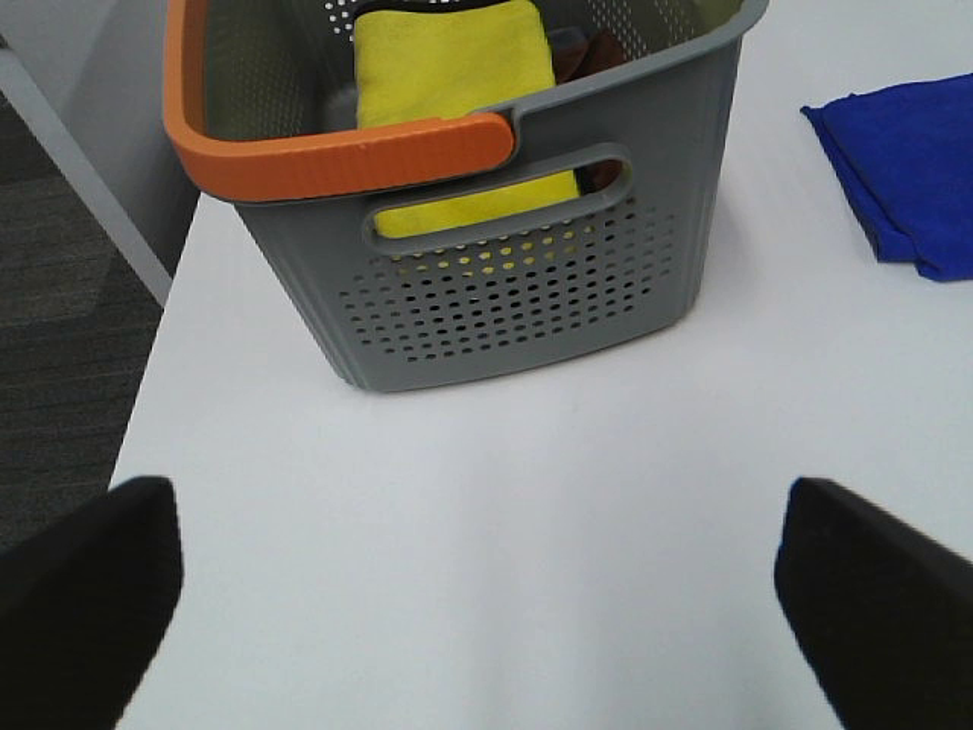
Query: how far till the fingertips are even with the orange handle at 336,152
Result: Approx. 181 millimetres.
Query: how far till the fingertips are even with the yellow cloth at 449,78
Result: Approx. 432 millimetres.
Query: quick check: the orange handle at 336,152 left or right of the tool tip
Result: Left, I think.
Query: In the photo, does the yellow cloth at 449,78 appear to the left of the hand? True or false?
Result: true
